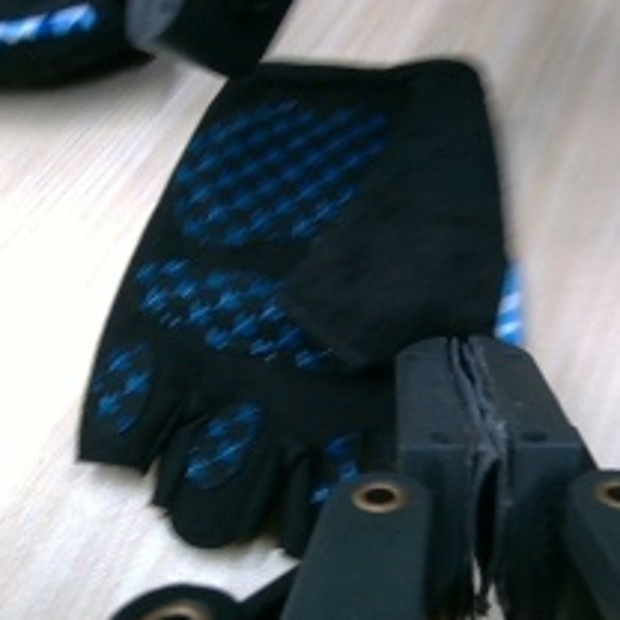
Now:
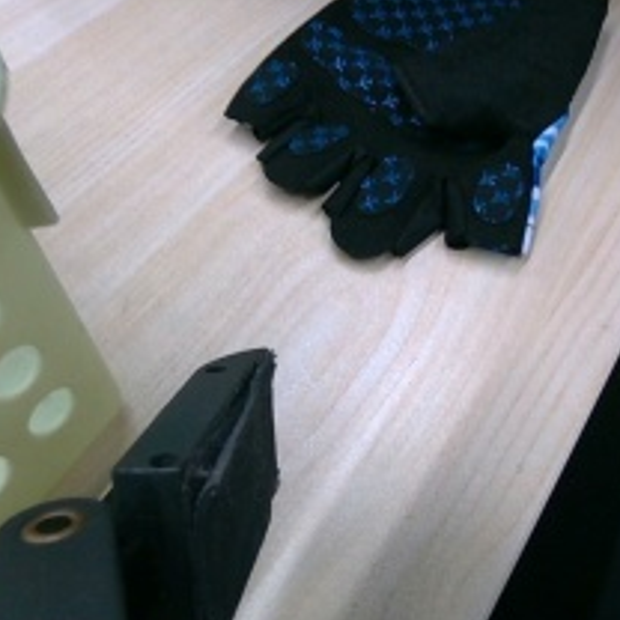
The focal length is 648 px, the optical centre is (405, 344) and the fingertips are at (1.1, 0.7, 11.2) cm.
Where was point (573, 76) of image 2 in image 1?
[494, 202]
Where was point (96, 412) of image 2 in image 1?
out of view
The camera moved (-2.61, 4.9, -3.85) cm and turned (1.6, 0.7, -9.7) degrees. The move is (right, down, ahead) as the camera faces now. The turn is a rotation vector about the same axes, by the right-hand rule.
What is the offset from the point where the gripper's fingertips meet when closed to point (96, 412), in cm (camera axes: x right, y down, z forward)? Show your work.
Same point in image 1: out of view, so can't triangulate
Estimated depth ≈ 12.7 cm
Right of the camera = (x - centre x) * depth / focal length = (96 - 405) * 12.7 / 648 = -6.1 cm
Down from the camera = (y - centre y) * depth / focal length = (412 - 344) * 12.7 / 648 = 1.3 cm
From the fingertips = (right, down, depth) - fingertips = (-6.1, 1.3, 12.7) - (1.1, 0.7, 11.2) = (-7.2, 0.6, 1.5) cm
Between the fingers? no
